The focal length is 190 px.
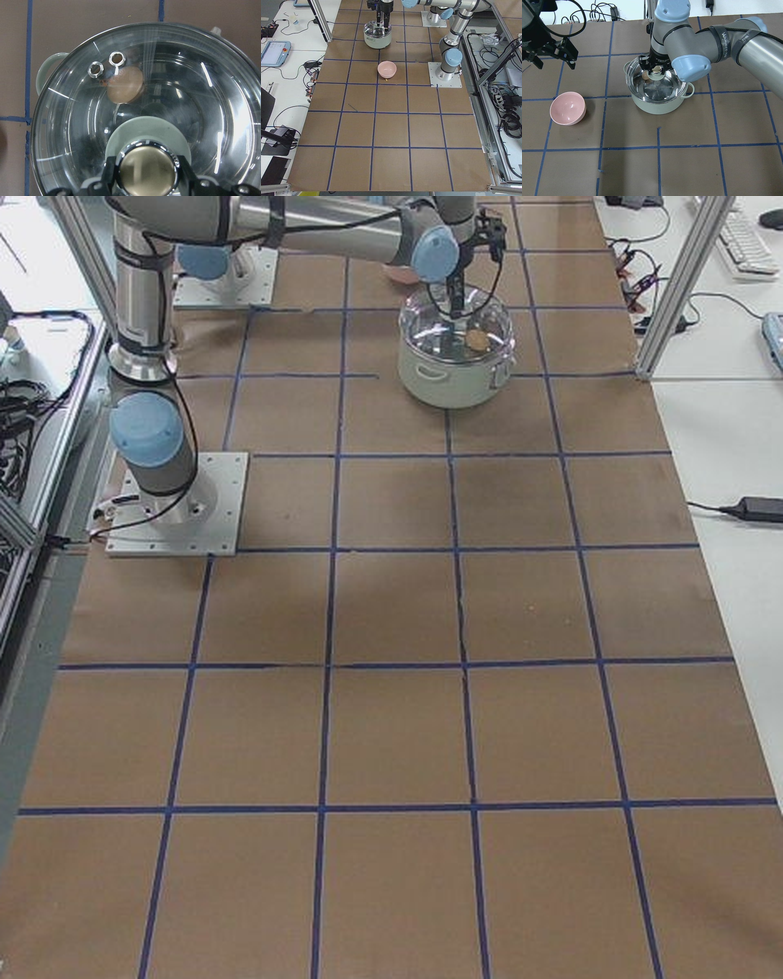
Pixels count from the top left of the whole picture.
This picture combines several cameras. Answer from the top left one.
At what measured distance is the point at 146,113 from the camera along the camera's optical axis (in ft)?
0.898

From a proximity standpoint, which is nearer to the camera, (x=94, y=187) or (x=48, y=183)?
(x=94, y=187)

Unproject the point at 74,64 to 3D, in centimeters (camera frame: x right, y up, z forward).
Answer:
(-6.2, 3.4, 19.7)

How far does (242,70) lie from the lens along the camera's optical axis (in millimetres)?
176

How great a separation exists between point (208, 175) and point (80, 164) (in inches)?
6.18

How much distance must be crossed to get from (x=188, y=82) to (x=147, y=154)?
0.453 ft

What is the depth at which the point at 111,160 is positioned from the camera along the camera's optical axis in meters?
0.146

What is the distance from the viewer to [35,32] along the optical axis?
35.0 cm

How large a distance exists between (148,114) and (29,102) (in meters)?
0.236

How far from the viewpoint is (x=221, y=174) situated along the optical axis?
0.215 meters

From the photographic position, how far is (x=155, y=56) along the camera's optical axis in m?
0.207

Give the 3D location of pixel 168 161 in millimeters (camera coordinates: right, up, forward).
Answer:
(23, -43, 126)

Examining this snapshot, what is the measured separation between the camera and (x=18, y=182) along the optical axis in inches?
14.52

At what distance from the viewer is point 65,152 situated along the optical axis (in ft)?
0.705

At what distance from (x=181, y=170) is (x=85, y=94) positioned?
5.50 inches

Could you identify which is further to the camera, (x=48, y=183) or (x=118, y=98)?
(x=118, y=98)

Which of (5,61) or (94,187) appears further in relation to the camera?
(5,61)
